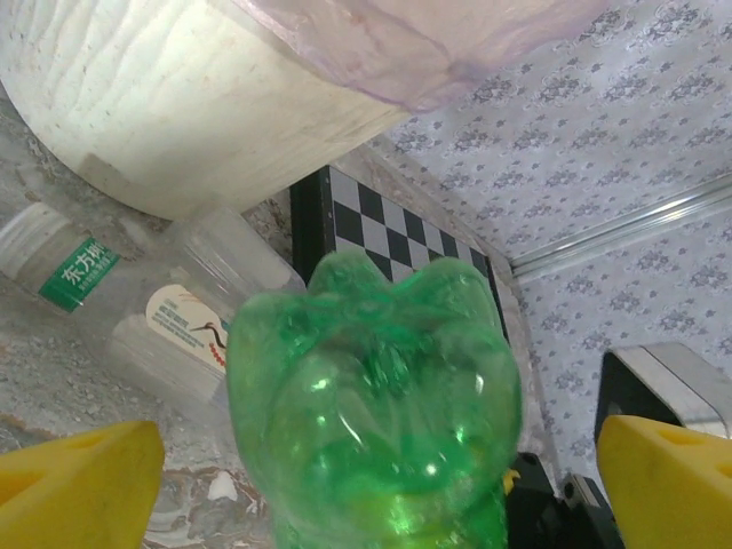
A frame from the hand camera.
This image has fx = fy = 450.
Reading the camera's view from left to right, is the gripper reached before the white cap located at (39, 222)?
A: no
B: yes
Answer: A
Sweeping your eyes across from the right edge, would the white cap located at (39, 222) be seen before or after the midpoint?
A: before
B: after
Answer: B
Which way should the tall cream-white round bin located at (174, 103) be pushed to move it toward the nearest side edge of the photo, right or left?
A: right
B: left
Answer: B
